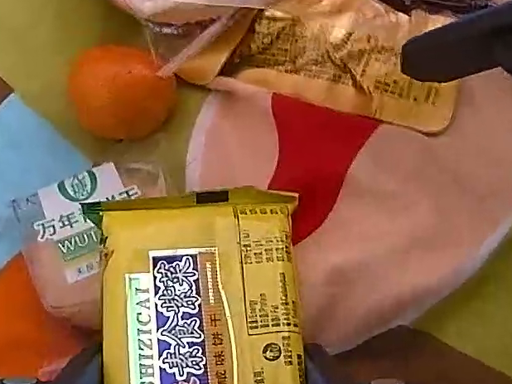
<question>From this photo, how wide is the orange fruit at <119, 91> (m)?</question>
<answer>0.038 m</answer>
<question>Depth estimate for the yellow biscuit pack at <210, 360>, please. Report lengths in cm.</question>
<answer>13.7 cm</answer>
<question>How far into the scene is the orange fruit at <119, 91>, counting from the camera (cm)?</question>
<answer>19.9 cm</answer>
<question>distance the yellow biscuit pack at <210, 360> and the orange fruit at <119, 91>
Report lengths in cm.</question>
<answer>10.0 cm</answer>
